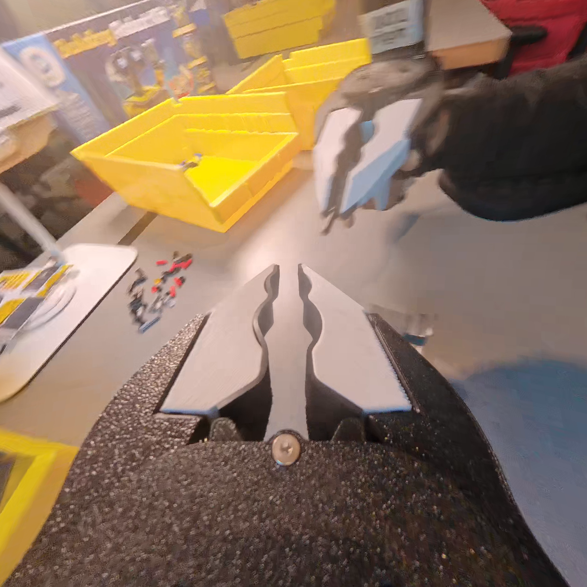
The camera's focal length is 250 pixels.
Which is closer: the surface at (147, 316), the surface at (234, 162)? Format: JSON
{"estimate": "surface at (147, 316)"}

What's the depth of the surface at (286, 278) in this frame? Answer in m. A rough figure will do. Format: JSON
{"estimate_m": 0.28}

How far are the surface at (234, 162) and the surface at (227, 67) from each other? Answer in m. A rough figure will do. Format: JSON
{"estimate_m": 0.54}

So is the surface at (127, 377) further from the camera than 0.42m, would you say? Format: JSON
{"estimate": false}

